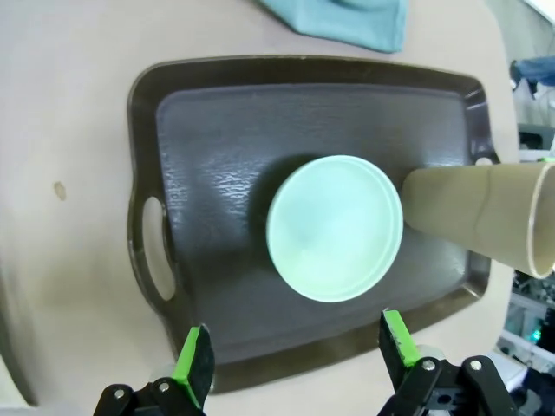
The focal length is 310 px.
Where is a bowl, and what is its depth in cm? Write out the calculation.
Position in the image: (335, 227)
Edges: (334, 155), (334, 302)
Size in the image = 302 − 155 = 147 px
True size ≈ 12.3 cm
Depth = focal length × true size ÷ size in the image = 310 × 12.3 ÷ 147 = 25.9 cm
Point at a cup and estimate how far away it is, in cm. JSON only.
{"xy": [473, 221], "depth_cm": 22.4}
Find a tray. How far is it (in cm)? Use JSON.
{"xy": [209, 156], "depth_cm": 24.6}
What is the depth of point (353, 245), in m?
0.276
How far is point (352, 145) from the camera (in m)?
0.296
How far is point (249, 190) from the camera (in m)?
0.264
